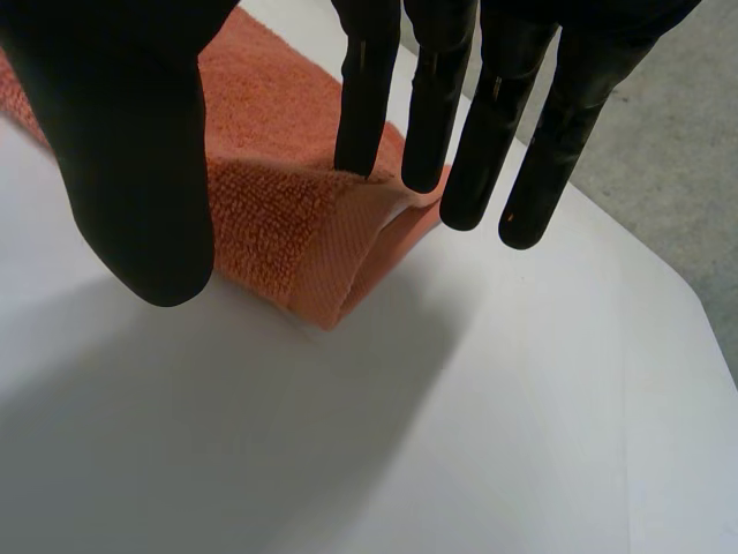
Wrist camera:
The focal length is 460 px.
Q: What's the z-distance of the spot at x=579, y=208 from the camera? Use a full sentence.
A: The range from the camera to the spot at x=579, y=208 is 508 mm.
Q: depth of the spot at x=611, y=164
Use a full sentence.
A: Relative to the camera, the spot at x=611, y=164 sits at a depth of 566 mm.
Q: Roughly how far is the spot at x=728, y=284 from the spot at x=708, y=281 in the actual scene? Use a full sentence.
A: The spot at x=728, y=284 and the spot at x=708, y=281 are 20 mm apart.
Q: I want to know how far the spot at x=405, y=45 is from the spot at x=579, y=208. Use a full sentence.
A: From the spot at x=405, y=45 to the spot at x=579, y=208 it is 324 mm.
